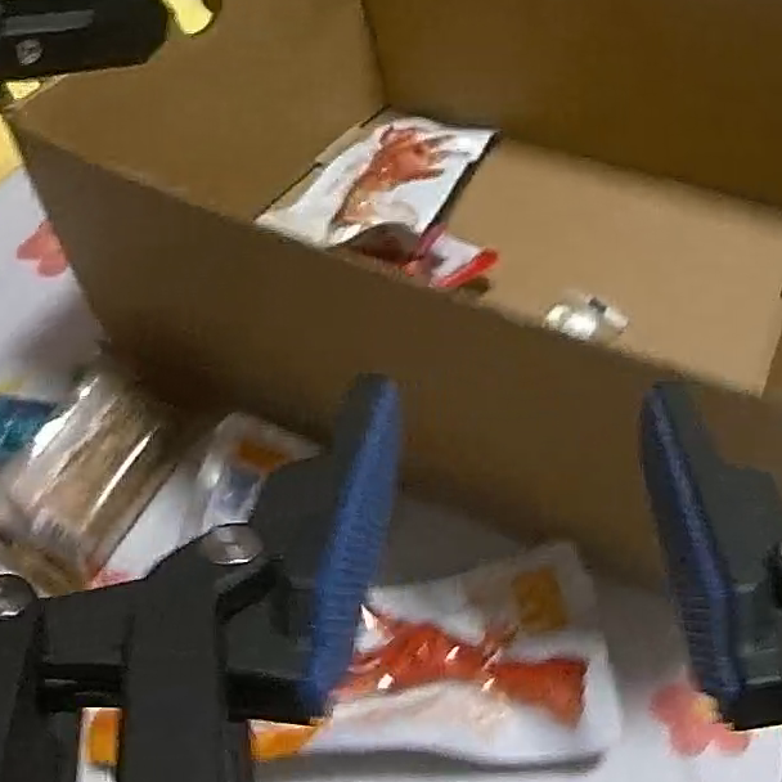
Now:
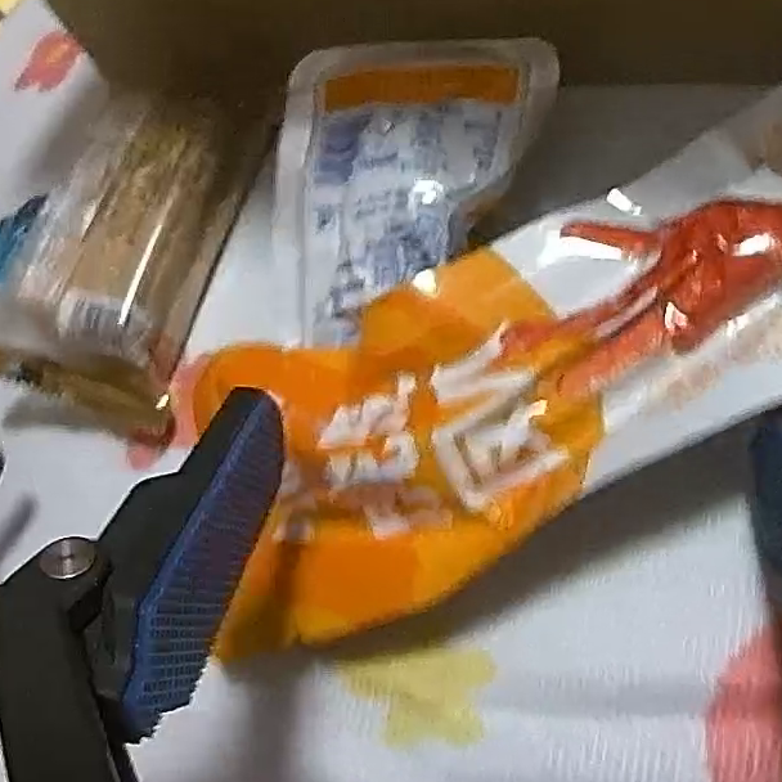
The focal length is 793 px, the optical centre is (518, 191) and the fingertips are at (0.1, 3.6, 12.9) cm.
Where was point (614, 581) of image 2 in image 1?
out of view
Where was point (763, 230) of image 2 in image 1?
[450, 650]
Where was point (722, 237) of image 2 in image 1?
[425, 646]
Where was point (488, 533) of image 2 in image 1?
[253, 753]
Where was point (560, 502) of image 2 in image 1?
[292, 749]
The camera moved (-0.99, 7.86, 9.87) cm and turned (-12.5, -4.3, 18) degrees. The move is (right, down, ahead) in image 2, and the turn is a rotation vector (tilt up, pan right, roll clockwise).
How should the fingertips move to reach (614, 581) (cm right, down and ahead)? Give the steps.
Match in image 1: out of view, so can't triangulate
Depth by eye ≈ 11.8 cm
Right of the camera ≈ 1.6 cm
Down from the camera ≈ 6.4 cm
Offset = (right, down, depth) − fingertips = (1.6, 6.4, 11.8) − (0.1, 3.6, 12.9) = (1.5, 2.8, -1.1) cm
Would the fingertips close on that exact spot? no
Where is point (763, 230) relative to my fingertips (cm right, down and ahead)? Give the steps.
Match in image 1: (450, 650)
Lens distortion: too large to triangulate
Depth by eye ≈ 12.9 cm
Right of the camera = (x − centre x) × depth / focal length = (763 − 518) × 12.9 / 793 = 4.0 cm
Down from the camera = (y − centre y) × depth / focal length = (230 − 191) × 12.9 / 793 = 0.6 cm
Offset = (right, down, depth) − fingertips = (4.0, 0.6, 12.9) − (0.1, 3.6, 12.9) = (3.9, -3.0, 0.0) cm
Would the fingertips close on that exact spot? no
